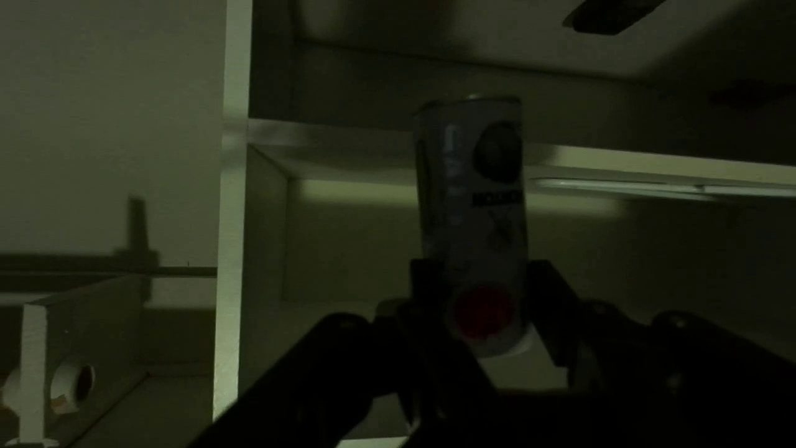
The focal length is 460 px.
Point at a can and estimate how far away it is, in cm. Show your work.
Location: (466, 212)
Endpoints: (420, 230), (527, 225)
Size in the image = √((527 − 420)² + (230 − 225)²) = 107 px
Physical size ≈ 3.7 cm
Distance = focal length × physical size / size in the image = 460 × 3.7 / 107 = 15.9 cm
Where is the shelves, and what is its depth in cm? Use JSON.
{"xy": [671, 163], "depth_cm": 29.7}
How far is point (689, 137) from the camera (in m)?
0.734
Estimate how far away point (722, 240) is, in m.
0.752
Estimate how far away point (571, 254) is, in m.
0.703
